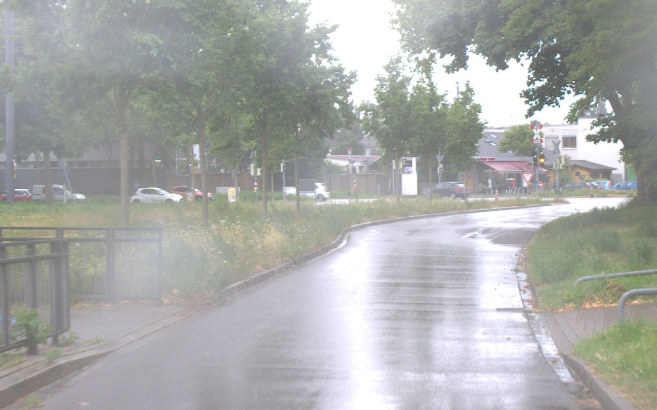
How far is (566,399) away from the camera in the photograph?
9948mm

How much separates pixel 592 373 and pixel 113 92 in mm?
11278

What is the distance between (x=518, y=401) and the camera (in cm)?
989

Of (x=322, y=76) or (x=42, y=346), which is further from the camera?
(x=322, y=76)

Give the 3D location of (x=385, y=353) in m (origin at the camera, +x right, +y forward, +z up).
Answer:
(0.53, 12.65, -1.36)

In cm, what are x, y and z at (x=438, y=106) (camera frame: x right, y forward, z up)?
(478, 5924, 423)

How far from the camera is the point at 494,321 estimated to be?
15.8 metres

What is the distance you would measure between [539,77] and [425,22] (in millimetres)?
5507

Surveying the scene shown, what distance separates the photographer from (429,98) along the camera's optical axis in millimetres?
59701

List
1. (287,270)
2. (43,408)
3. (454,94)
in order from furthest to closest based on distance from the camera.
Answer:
(454,94)
(287,270)
(43,408)

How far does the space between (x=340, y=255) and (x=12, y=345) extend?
680 inches

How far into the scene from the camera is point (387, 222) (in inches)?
1916

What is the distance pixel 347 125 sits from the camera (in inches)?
1341

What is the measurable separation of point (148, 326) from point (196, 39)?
7.17 m

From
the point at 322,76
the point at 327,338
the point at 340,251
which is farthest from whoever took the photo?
the point at 322,76

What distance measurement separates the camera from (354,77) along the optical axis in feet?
131

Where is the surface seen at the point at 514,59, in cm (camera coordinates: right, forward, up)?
(494, 3640, 386)

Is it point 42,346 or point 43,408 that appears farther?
point 42,346

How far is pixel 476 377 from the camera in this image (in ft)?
35.6

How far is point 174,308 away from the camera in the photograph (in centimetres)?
1631

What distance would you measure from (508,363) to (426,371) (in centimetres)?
116

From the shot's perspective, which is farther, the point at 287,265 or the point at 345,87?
the point at 345,87

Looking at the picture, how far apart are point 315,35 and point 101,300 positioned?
57.6ft
